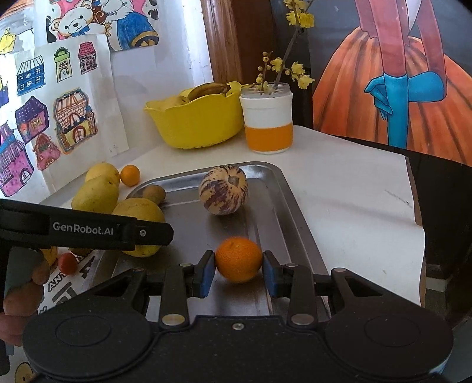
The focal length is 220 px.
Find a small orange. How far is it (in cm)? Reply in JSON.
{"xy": [238, 259], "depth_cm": 13.1}
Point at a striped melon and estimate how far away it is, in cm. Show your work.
Pixel: (223, 190)
Edges: (219, 166), (227, 214)
Apparent size = √((227 - 219)² + (214 - 166)²) = 49 px
Physical size ≈ 4.8 cm
Depth = focal length × physical size / apparent size = 220 × 4.8 / 49 = 21.6 cm
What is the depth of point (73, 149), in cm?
29.4
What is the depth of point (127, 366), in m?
0.035
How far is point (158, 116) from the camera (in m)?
0.330
